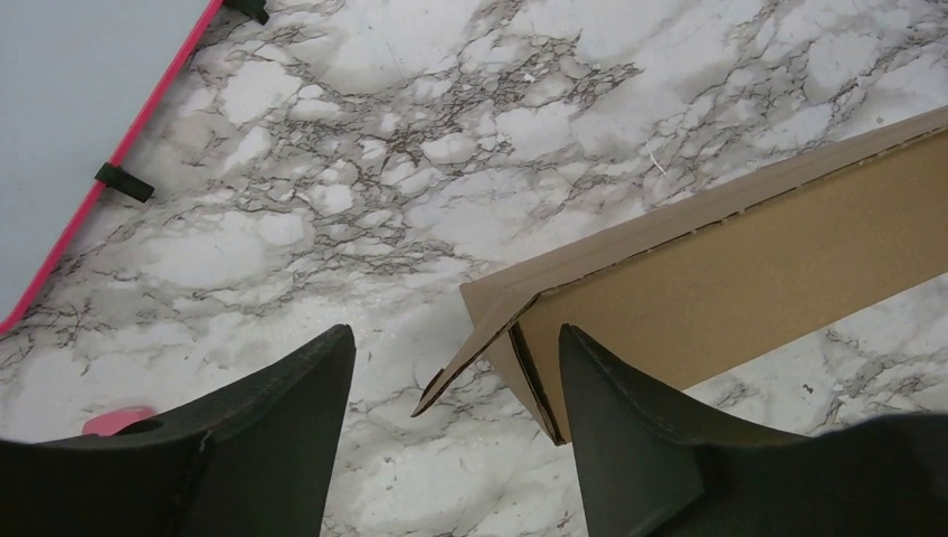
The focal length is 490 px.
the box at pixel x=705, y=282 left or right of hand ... Right
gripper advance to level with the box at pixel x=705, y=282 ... 0.034 meters
